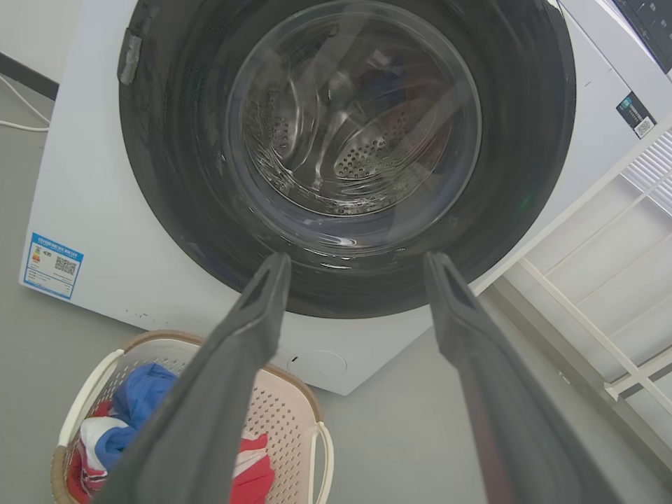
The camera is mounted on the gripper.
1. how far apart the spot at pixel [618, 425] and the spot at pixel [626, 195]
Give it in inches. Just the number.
42.9
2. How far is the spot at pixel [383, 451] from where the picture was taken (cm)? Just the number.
73.7
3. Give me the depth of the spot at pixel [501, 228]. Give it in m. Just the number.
0.436
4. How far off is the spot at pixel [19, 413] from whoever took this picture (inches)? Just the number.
18.1
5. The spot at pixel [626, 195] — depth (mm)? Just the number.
1467
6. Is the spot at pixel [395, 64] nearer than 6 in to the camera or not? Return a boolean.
false
